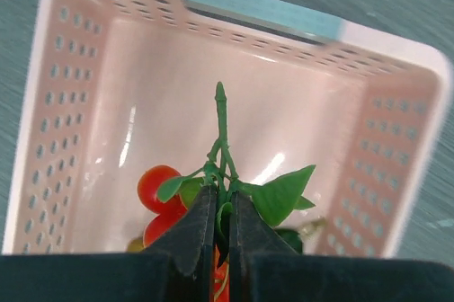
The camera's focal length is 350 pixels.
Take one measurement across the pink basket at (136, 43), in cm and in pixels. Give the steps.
True size ≈ 21.0 cm
Edge pixels: (25, 99), (427, 162)
Apparent size = √((427 - 25)² + (162 - 99)²) = 407 px
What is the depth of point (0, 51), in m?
0.247
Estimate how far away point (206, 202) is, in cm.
12.2
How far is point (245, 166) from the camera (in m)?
0.267
